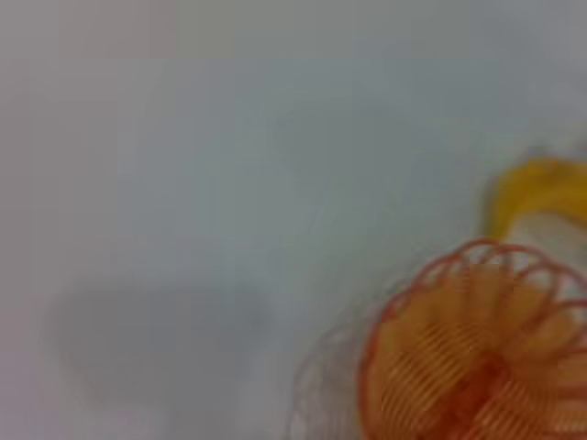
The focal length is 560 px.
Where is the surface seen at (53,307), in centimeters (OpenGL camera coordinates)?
(-11.3, -4.1, -27.3)

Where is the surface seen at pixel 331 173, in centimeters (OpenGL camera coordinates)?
(3.1, 3.4, -38.7)

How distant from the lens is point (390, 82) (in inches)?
18.56

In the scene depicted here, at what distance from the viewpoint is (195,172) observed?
0.349m

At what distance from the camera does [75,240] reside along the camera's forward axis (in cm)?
29.6

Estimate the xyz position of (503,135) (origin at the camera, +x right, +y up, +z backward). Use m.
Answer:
(0.184, 0.075, -0.481)

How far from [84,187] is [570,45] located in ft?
1.813

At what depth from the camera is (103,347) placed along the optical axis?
0.268 meters

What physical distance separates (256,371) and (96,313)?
84mm

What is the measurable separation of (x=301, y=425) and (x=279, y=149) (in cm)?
18.5

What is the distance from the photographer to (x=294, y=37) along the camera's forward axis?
463 millimetres

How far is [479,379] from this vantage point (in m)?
0.310

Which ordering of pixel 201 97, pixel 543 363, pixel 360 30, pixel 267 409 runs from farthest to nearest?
pixel 360 30
pixel 201 97
pixel 543 363
pixel 267 409

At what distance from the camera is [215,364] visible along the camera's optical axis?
0.280 metres

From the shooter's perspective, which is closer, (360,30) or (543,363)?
(543,363)

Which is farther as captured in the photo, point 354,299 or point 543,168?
point 543,168

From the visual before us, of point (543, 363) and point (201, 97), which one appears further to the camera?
point (201, 97)

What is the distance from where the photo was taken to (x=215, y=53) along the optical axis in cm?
41.8

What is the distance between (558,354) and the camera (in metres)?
0.330

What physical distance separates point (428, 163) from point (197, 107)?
178 mm

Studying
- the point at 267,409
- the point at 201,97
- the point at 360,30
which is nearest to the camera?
the point at 267,409

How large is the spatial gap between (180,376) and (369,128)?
0.243 metres

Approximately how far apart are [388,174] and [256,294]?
0.494 feet
